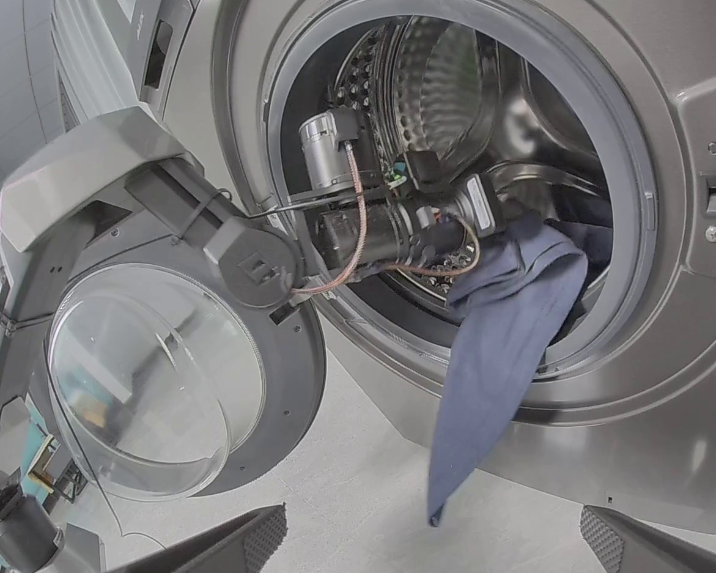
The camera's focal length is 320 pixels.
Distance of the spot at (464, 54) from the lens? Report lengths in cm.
The camera is 38 cm from the spot at (464, 54).
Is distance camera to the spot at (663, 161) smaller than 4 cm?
Nope
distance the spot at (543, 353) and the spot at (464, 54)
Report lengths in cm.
About 41 cm, straight-line.
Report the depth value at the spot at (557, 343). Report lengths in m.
About 0.21 m.
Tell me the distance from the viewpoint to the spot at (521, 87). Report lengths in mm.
343 mm, roughly.
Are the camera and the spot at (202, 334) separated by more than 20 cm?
Yep
